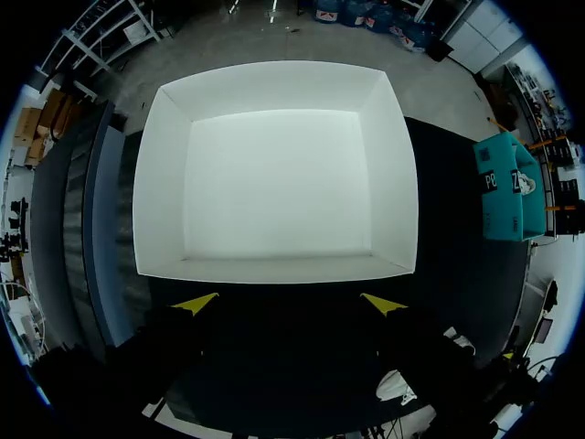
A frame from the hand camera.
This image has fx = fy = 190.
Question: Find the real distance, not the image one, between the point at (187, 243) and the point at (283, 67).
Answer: About 36.1cm, straight-line.

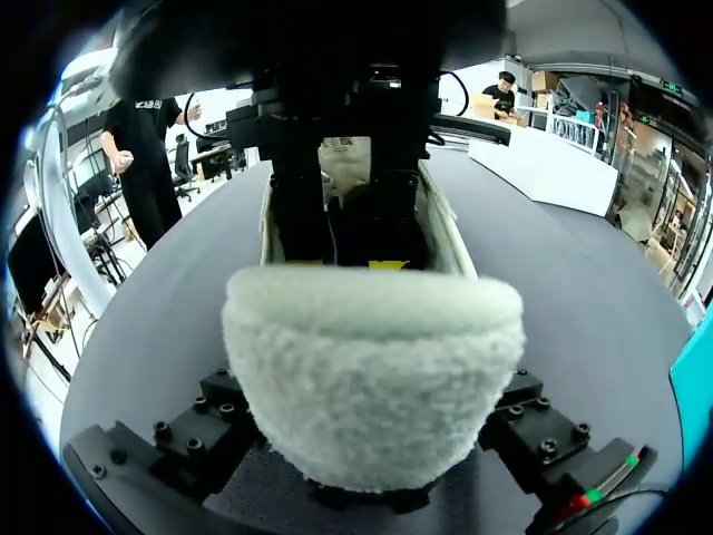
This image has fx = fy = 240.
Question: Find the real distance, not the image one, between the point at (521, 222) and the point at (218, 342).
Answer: About 39.7cm, straight-line.

